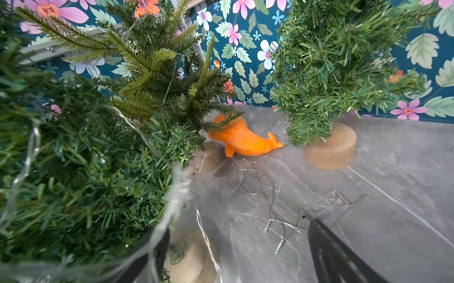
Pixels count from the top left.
The tree at (x=331, y=74) closer than 0.3 meters to the fingertips? Format: JSON -> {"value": true}
The orange dolphin toy, left of the hand or right of it? Format: JSON -> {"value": "right"}
What distance is the orange dolphin toy from the camera at (meters)? Format: JSON -> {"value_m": 0.429}
